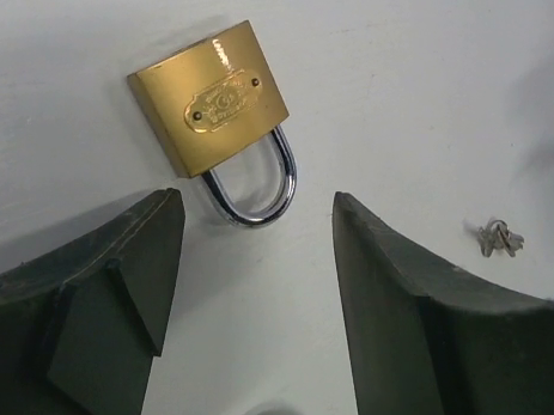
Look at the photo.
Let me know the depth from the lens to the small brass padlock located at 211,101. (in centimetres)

16.0 centimetres

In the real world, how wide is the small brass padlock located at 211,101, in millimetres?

47 millimetres

